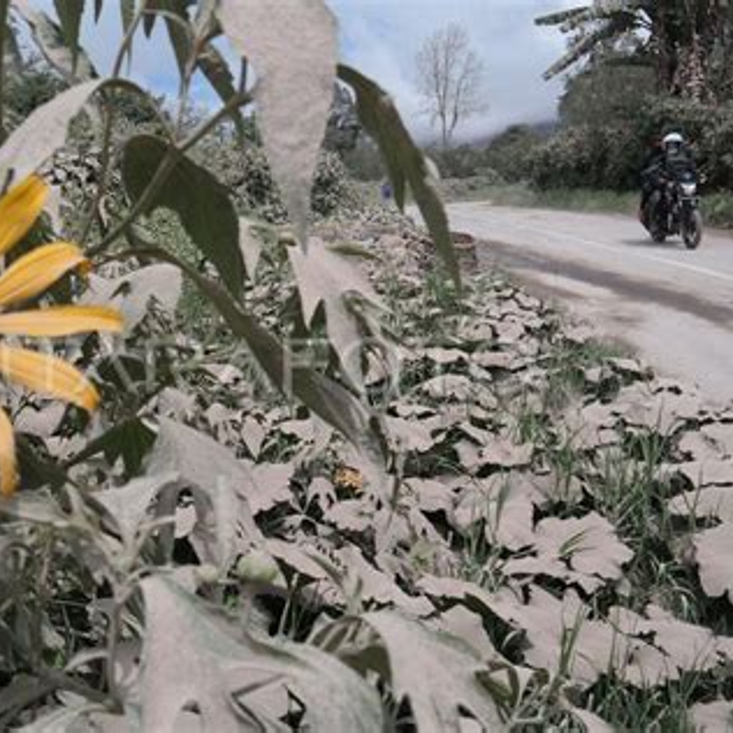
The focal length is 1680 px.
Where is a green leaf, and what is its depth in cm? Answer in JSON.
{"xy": [286, 365], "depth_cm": 56.9}
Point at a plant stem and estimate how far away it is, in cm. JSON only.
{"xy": [168, 170], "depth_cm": 57.7}
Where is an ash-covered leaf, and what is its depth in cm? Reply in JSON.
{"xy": [402, 158], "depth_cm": 55.2}
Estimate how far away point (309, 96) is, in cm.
47.9
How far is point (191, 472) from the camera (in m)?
0.618
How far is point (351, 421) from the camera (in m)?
0.588
